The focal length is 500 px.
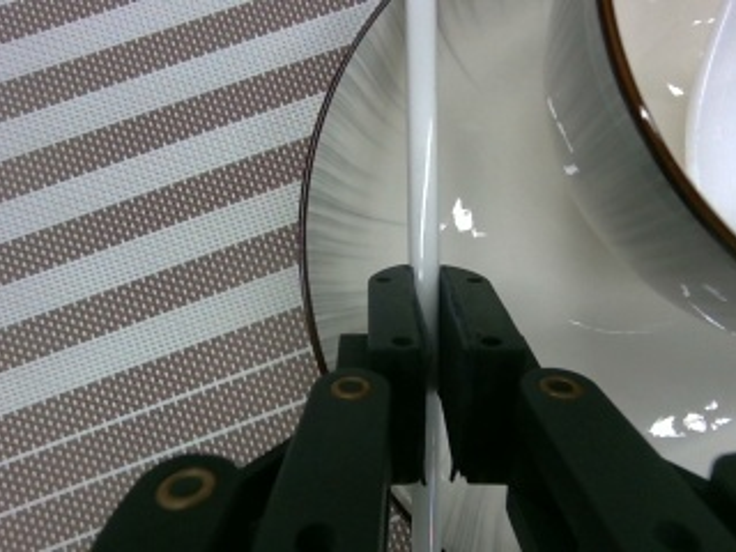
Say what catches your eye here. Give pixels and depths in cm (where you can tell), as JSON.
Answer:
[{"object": "thin white chopstick", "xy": [422, 139]}, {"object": "white bowl", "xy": [635, 148], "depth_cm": 6.9}, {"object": "white plate", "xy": [359, 231], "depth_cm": 12.5}]

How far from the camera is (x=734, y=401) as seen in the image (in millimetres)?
129

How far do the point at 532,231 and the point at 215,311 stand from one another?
9.0 cm

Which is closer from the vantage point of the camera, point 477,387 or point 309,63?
point 477,387

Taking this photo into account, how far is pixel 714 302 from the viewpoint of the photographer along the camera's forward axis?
0.258ft

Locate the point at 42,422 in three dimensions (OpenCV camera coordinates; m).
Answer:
(-0.087, 0.039, 0.137)

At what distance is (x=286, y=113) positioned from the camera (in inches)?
5.72

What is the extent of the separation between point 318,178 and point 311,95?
0.046 meters

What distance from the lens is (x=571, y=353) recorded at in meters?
0.132

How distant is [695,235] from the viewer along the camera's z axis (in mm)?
68

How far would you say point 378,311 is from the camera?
86mm

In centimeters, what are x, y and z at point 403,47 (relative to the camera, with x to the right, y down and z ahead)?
(0.9, -5.8, 12.5)

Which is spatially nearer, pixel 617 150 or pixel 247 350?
pixel 617 150

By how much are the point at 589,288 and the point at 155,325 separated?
11.9 cm

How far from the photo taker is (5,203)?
0.143 meters

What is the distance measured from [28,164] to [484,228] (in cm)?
12.9

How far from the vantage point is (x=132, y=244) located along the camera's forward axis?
14.1cm

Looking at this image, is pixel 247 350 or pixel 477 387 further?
pixel 247 350
